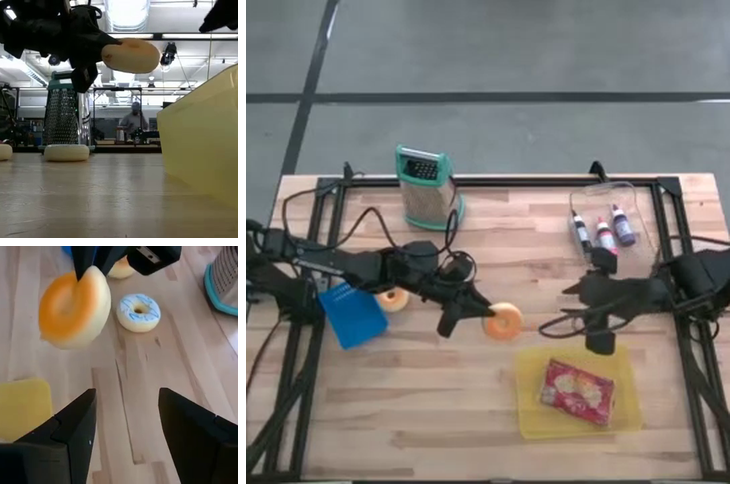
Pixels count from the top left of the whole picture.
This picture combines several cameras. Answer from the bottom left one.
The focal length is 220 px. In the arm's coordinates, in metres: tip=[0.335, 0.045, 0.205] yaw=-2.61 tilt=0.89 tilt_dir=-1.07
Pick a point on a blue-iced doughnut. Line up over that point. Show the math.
Blue-iced doughnut: at (139, 312)
Where the gripper would land: (111, 455)
Error right in the picture: about 0.050 m
Error up in the picture: about 0.251 m
Picture right, in the arm's axes = (cos(yaw), sin(yaw)) = (cos(-2.61), sin(-2.61)) = (-0.862, -0.507)
Picture up, in the arm's axes = (-sin(yaw), cos(yaw)) = (0.507, -0.862)
Move = error right * picture right + error up * picture up = 0.050 * (-0.862, -0.507) + 0.251 * (0.507, -0.862) = (0.084, -0.242) m
Target = tip + move = (0.335, 0.045) + (0.084, -0.242) = (0.419, -0.197) m
Distance to move = sqrt(0.084^2 + (-0.242)^2) = 0.256 m
Lined up already (within 0.02 m)? 0.256 >= 0.02, so no
